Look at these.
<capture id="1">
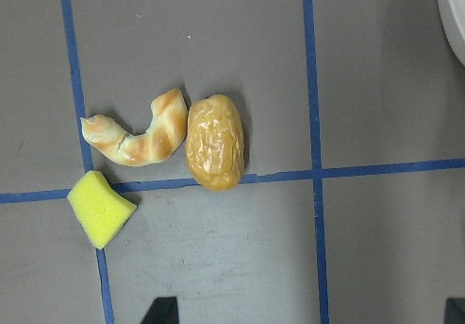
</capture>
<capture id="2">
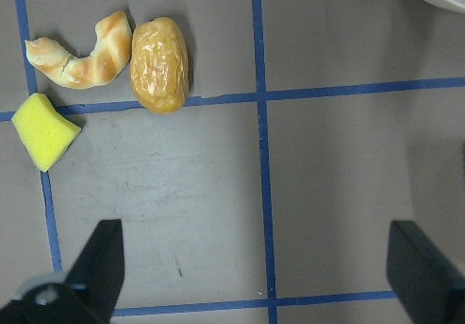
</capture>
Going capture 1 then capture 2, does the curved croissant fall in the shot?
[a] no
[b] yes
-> [a] no
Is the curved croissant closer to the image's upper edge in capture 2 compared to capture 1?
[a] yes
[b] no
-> [a] yes
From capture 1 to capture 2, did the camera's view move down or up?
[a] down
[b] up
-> [a] down
